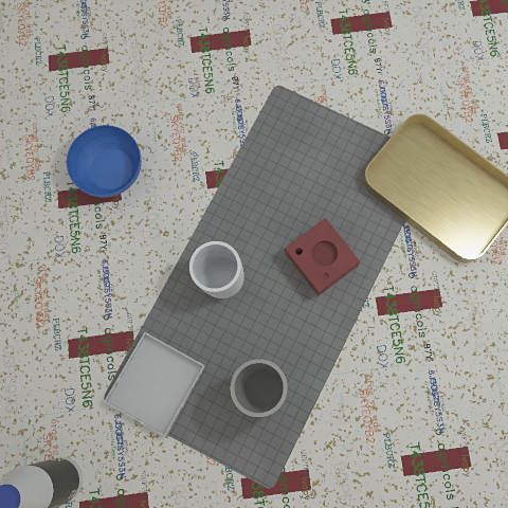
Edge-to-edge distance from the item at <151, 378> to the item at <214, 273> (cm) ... 7.8
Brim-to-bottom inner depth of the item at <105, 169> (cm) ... 3.5
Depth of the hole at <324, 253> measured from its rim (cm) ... 1.0
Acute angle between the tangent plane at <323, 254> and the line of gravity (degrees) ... 90
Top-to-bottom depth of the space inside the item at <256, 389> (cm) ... 8.0
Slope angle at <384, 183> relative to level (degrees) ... 0
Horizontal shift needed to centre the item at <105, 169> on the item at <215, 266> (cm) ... 20.8
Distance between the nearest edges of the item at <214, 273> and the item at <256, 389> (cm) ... 8.7
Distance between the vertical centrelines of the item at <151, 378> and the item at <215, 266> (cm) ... 15.5
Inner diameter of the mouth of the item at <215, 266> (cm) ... 5.2
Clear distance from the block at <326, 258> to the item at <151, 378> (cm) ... 16.3
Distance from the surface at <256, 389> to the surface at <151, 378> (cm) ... 13.0
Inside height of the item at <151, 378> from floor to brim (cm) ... 1.0
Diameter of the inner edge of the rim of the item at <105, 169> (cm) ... 9.2
